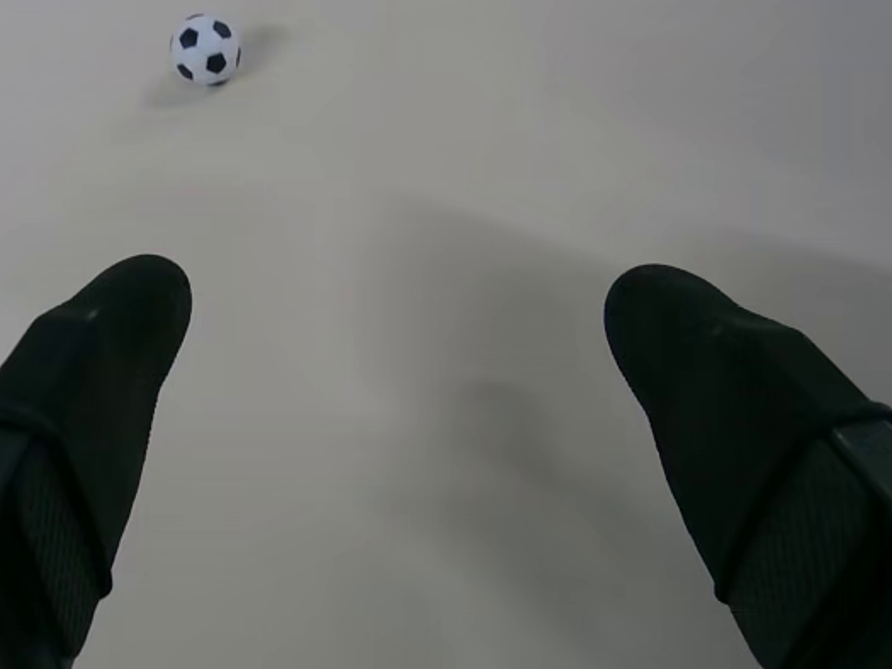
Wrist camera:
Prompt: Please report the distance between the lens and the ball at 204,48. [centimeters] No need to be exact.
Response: 24

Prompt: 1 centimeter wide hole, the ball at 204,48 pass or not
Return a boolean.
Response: False

